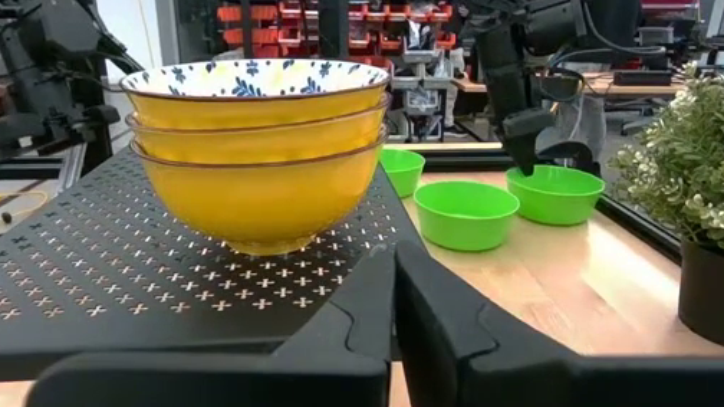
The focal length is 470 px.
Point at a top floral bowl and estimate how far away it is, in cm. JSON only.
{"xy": [170, 105], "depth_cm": 17.1}
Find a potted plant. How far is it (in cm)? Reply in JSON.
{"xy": [711, 171], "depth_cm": 32.3}
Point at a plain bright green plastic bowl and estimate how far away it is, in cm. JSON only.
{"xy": [402, 163], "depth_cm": 74.0}
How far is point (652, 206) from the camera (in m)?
0.374
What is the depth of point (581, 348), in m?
0.374
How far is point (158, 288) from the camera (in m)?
0.202
